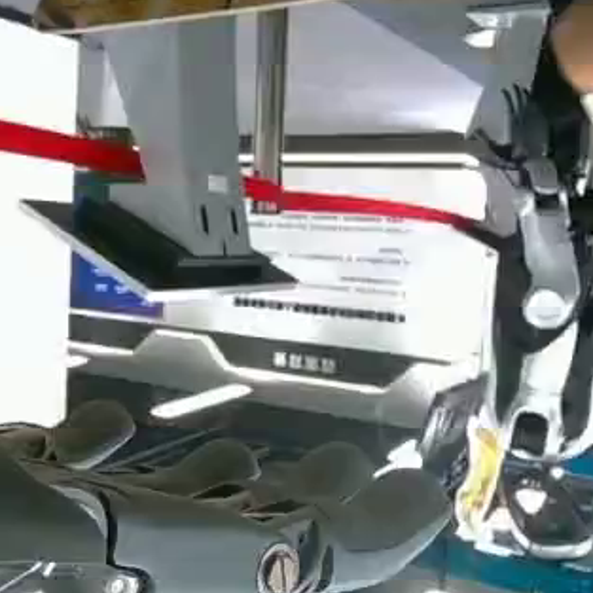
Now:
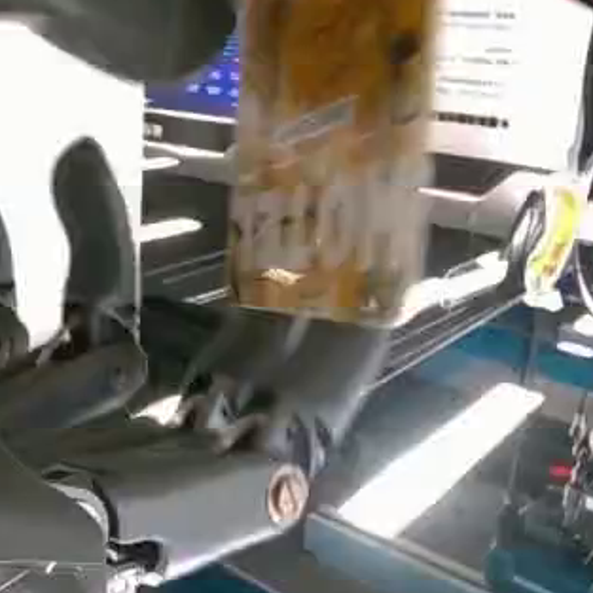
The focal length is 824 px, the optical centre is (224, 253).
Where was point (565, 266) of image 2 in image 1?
[492, 502]
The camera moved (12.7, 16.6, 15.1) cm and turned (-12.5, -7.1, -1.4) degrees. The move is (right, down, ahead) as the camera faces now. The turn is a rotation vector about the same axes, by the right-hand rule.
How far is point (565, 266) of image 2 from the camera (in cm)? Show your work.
Same point in image 1: (492, 502)
Lens distortion: small
Corrected for the turn = (492, 502) rotated by (12.5, 7.1, 1.4) degrees = (592, 330)
Shift in y = 330 - 266 = 64 px
Pixels from centre = 330 - 253 = 77 px
Depth = (focal length * move down - pixels from centre * move ahead) / shift = (824 * 16.6 - 77 * 15.1) / 64 = (13678.4 - 1162.7) / 64 = 12515.7 / 64 = 195.6 cm
